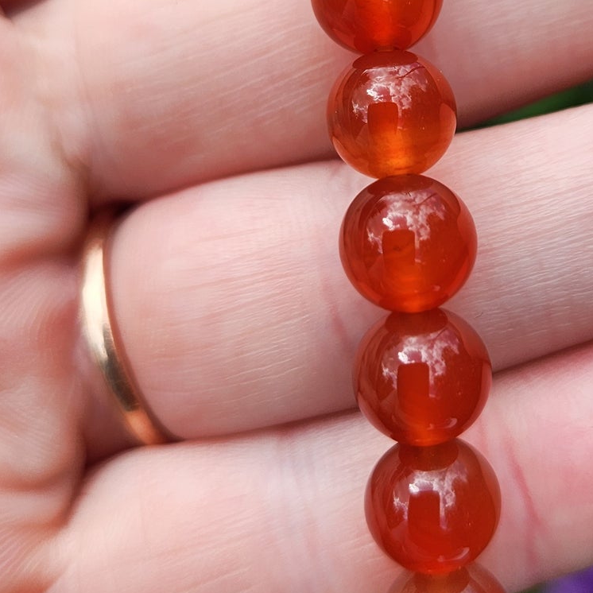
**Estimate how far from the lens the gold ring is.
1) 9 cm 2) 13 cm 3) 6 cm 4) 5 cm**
2

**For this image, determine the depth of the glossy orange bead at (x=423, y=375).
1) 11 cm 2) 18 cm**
1

